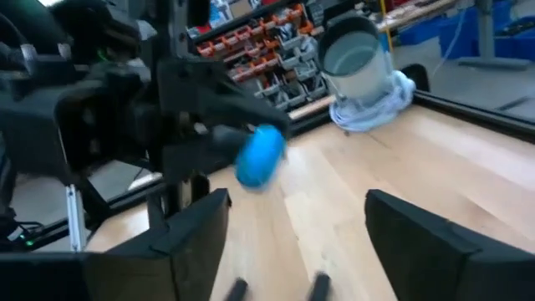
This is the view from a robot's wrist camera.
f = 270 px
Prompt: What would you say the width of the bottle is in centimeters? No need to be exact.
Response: 2 cm

